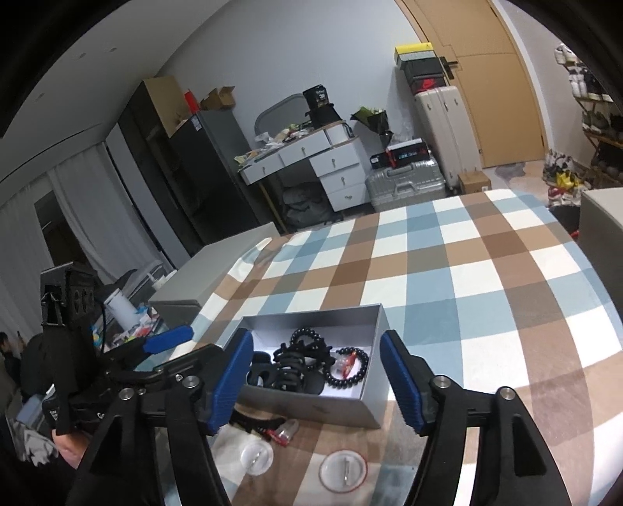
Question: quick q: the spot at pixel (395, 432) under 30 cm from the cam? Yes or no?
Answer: Yes.

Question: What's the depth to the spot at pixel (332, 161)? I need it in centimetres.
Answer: 158.0

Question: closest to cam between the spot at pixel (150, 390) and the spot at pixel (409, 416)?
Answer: spot at pixel (409, 416)

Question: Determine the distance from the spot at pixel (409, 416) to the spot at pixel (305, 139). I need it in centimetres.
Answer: 175.2

